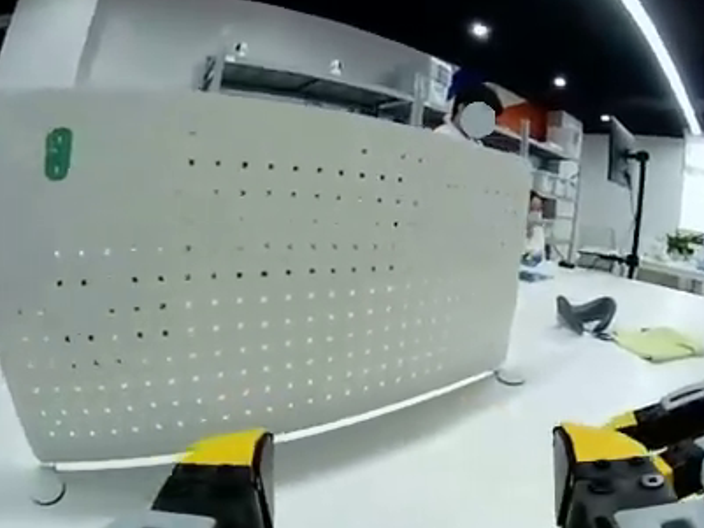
The distance between the lens and the worktop located at [415, 462] is 376 millimeters.
distance from the upright pegboard located at [248, 276] to the worktop located at [415, 462] is roughly 273 millimeters
The z-distance from the camera to the upright pegboard located at [248, 276] is 352 millimeters.
The surface at [364, 430] lies at roughly 439 millimeters from the camera.
Along the camera's viewing axis, the surface at [697, 274] is 2038 millimeters out.
The z-distance from the camera to the surface at [525, 369] is 610 millimeters.
The camera is separated from the surface at [271, 328] by 375 millimeters.
From where the picture was taken, the surface at [248, 72] is about 2118 millimeters away.
